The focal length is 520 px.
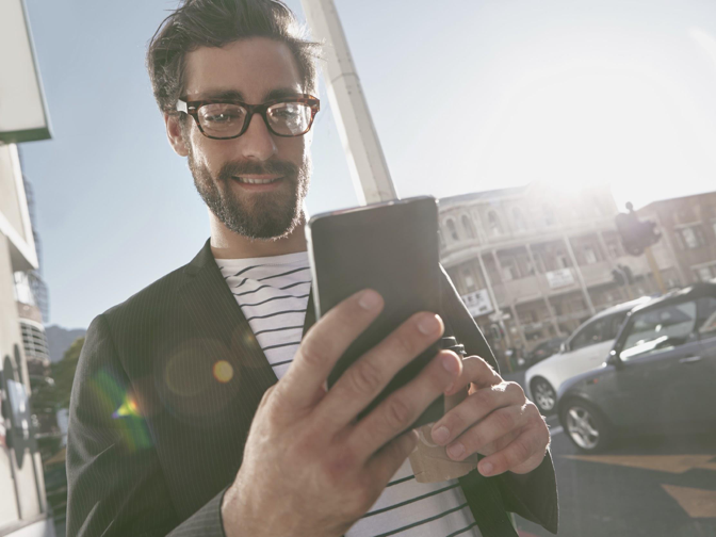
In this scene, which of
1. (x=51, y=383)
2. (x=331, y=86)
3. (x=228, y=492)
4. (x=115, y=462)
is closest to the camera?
(x=228, y=492)

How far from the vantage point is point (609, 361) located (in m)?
6.28

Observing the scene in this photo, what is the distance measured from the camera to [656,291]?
35.8 m

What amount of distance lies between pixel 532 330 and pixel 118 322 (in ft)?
113

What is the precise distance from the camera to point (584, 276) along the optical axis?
120 ft

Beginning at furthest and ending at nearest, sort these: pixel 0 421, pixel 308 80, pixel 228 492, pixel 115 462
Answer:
pixel 0 421
pixel 308 80
pixel 115 462
pixel 228 492

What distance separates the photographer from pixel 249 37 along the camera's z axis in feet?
5.57

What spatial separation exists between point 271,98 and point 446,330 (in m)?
0.87

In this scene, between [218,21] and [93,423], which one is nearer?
[93,423]

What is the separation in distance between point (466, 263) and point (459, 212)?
3665 mm

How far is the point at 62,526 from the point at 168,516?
1321 centimetres

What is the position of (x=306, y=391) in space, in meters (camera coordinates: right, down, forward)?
(-0.07, 0.16, 0.67)

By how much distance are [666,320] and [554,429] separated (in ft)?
11.8

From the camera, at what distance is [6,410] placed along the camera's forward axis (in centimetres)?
967

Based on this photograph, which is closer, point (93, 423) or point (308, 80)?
point (93, 423)

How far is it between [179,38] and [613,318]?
862cm

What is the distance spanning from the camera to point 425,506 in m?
1.33

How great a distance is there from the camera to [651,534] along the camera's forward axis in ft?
13.9

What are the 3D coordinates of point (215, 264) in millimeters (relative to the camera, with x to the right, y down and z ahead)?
(-440, -12, 1628)

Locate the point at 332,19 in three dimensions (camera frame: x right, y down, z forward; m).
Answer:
(-0.20, -1.97, 4.17)

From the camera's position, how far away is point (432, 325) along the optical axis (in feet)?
2.25

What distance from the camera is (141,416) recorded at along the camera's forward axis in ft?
4.23

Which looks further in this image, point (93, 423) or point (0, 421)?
point (0, 421)
